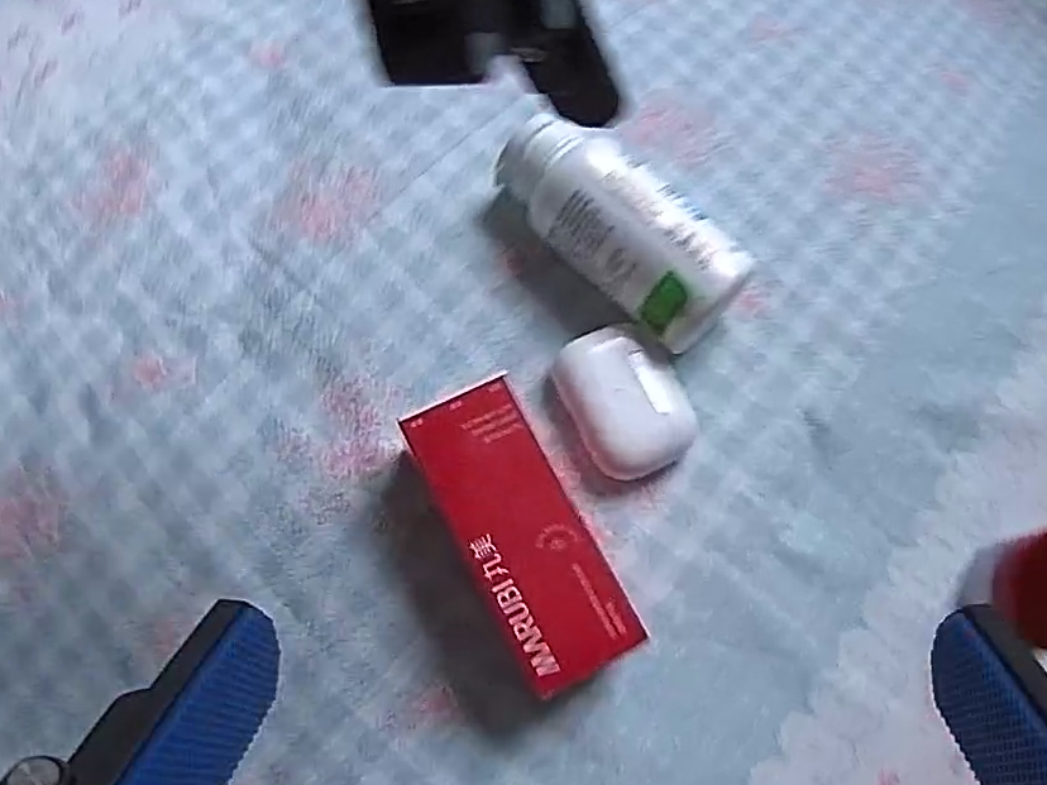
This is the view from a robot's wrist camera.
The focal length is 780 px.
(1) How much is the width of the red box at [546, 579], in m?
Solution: Approx. 0.036 metres
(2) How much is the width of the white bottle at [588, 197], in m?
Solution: Approx. 0.048 metres
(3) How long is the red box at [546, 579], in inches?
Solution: Approx. 3.7 inches
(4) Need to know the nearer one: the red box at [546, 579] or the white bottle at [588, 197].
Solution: The red box
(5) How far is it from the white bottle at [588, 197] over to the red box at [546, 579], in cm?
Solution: Approx. 13.9 centimetres
